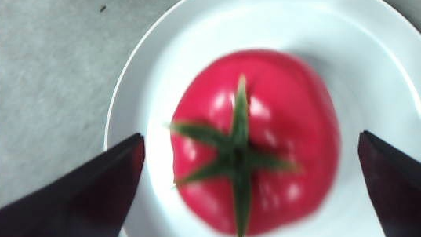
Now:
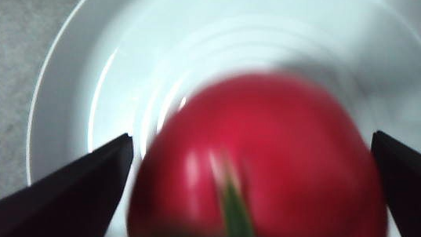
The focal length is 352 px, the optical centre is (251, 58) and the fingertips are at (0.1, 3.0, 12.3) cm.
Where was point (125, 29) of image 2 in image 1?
[177, 50]
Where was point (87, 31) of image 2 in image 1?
[151, 51]
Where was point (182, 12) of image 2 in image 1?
[217, 37]
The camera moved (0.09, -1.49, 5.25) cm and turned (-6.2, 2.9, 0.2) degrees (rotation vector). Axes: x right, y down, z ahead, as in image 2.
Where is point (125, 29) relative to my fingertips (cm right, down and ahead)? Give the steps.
Match in image 1: (177, 50)
Lens distortion: small
Without the rotation = (177, 50) rotated by (6.2, -2.9, -0.2) degrees = (157, 12)
Shift in x = 157 - 125 = 32 px
Pixels from centre = 157 - 251 = -94 px
Depth = (focal length × move right - pixels from centre × move ahead) / shift = (352 × 0.09 - (-94) × 5.25) / 32 = (31.68 - (-493.5)) / 32 = 525.18 / 32 = 16.4 cm
Right of the camera = (x - centre x) × depth / focal length = (125 - 251) × 16.4 / 352 = -5.9 cm
Down from the camera = (y - centre y) × depth / focal length = (29 - 58) × 16.4 / 352 = -1.4 cm
Offset = (right, down, depth) - fingertips = (-5.9, -1.4, 16.4) - (0.1, 3.0, 12.3) = (-6.0, -4.4, 4.1) cm
Between the fingers? no
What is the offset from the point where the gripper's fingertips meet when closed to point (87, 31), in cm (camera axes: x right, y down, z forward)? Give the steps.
Match in image 1: (151, 51)
Lens distortion: small
Without the rotation = (151, 51) rotated by (6.2, -2.9, -0.2) degrees = (130, 13)
Shift in x = 130 - 87 = 43 px
Pixels from centre = 130 - 251 = -121 px
Depth = (focal length × move right - pixels from centre × move ahead) / shift = (352 × 0.09 - (-121) × 5.25) / 43 = (31.68 - (-635.25)) / 43 = 666.93 / 43 = 15.5 cm
Right of the camera = (x - centre x) × depth / focal length = (87 - 251) × 15.5 / 352 = -7.2 cm
Down from the camera = (y - centre y) × depth / focal length = (31 - 58) × 15.5 / 352 = -1.2 cm
Offset = (right, down, depth) - fingertips = (-7.2, -1.2, 15.5) - (0.1, 3.0, 12.3) = (-7.3, -4.2, 3.2) cm
Between the fingers? no
